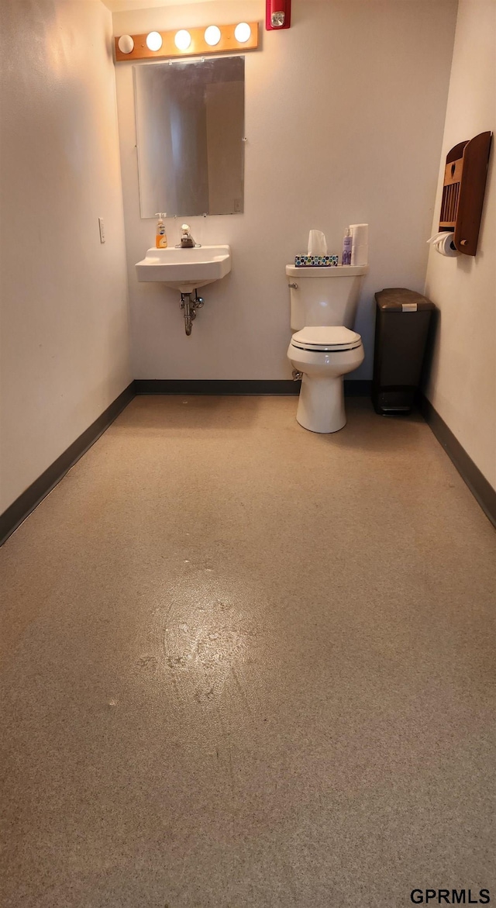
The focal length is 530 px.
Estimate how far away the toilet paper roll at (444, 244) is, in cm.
242.2
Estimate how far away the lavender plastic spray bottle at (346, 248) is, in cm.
292.2
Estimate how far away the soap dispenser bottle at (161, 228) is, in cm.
307.2
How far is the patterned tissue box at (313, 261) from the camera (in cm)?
289.1
